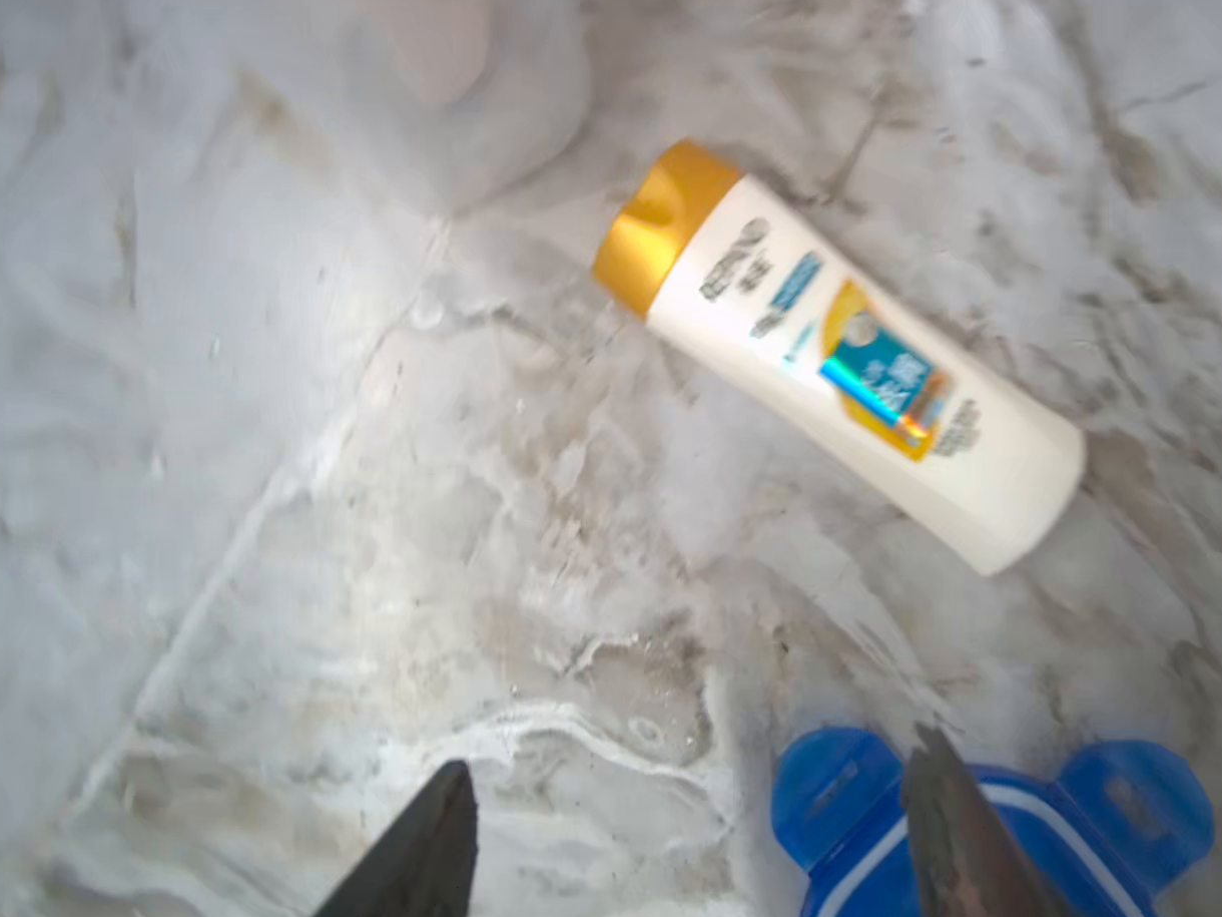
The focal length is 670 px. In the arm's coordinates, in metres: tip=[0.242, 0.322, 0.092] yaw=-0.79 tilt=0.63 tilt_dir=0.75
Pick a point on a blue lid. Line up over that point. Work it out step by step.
Blue lid: at (1119, 826)
Spot straight below the gripper: (691, 682)
Gap right in the image ≈ 0.103 m
Gap up in the image ≈ -0.029 m
Image right, in the arm's axes = (cos(yaw), sin(yaw)) = (cos(-0.79), sin(-0.79)) = (0.704, -0.710)
Image up, in the arm's axes = (-sin(yaw), cos(yaw)) = (0.710, 0.704)
Move = gap right × image right + gap up × image up = 0.103 × (0.704, -0.710) + (-0.029) × (0.710, 0.704) = (0.052, -0.094) m
Goal = tip + move = (0.242, 0.322) + (0.052, -0.094) = (0.294, 0.228) m
Length of the move = √(0.052² + (-0.094)²) = 0.107 m
Lined up already (within 0.02 m)? 0.107 ≥ 0.02, so no
